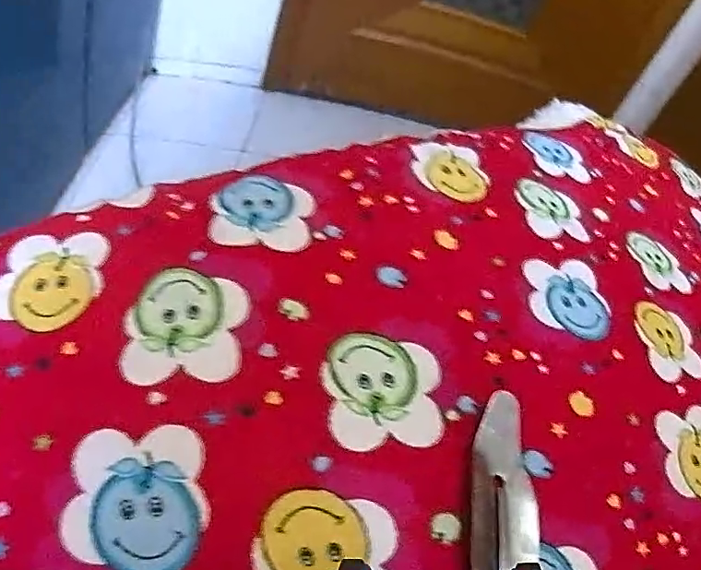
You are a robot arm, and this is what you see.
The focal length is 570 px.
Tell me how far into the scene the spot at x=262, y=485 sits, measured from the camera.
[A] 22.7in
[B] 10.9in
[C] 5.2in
[C] 5.2in
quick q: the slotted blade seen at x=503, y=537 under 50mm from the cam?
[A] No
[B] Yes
[A] No
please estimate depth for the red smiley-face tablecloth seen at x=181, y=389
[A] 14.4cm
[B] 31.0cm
[A] 14.4cm
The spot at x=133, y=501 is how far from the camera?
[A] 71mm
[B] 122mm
[B] 122mm
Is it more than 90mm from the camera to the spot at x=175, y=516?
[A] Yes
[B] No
[A] Yes
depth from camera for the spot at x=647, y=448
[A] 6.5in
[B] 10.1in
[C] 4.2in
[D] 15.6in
[A] 6.5in
